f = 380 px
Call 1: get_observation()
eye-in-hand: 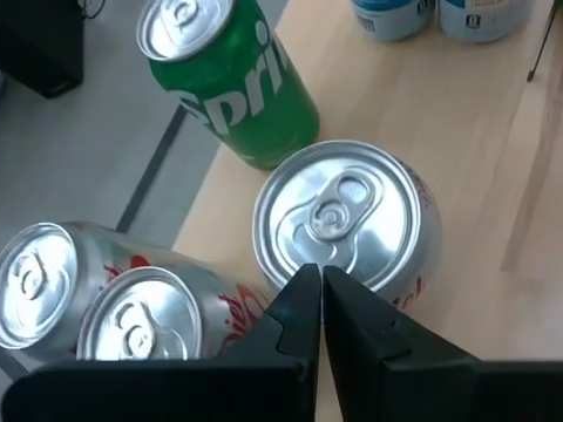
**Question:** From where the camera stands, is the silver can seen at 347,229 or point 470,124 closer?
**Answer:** the silver can seen at 347,229

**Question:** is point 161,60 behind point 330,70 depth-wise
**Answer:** nope

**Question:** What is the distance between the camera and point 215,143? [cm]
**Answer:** approx. 157.5 centimetres

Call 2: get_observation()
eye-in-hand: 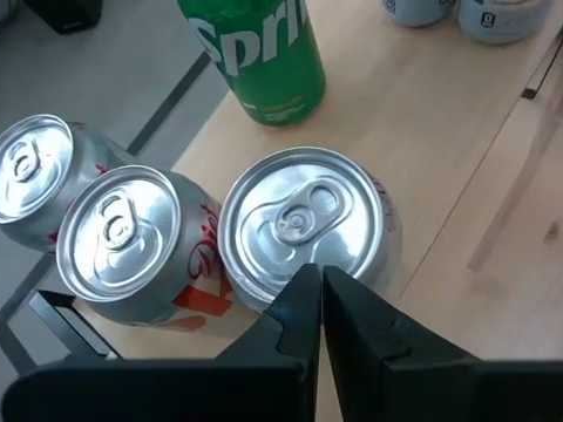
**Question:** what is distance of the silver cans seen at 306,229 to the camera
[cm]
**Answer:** approx. 13.0 centimetres

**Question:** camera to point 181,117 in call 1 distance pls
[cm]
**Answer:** approx. 169.2 centimetres

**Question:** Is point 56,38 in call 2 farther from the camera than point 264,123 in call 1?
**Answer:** yep

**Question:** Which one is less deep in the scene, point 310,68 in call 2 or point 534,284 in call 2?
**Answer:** point 310,68 in call 2

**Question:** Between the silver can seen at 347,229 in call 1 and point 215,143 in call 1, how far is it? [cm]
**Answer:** approx. 150.9 centimetres

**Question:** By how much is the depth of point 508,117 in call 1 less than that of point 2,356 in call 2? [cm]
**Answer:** 123.4 centimetres

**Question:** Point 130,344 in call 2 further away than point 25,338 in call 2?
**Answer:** nope

